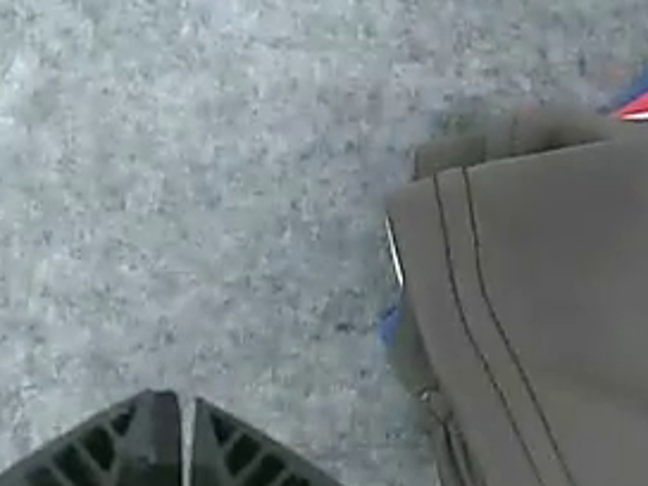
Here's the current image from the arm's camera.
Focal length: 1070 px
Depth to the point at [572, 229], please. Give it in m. 0.251 m
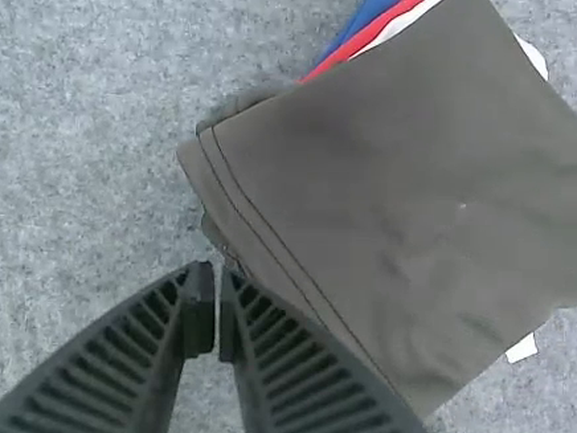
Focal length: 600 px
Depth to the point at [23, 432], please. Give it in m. 0.082 m
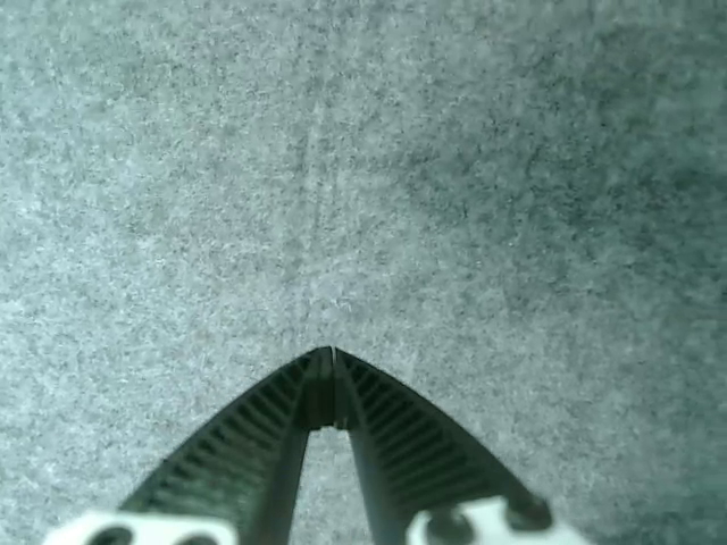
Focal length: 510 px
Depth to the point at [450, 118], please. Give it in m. 0.181 m
